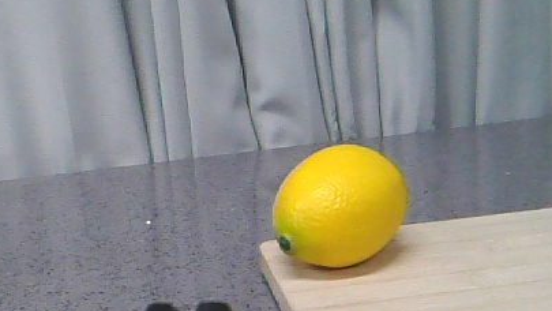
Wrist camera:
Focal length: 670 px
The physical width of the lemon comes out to 69 mm.
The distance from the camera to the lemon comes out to 358 mm.
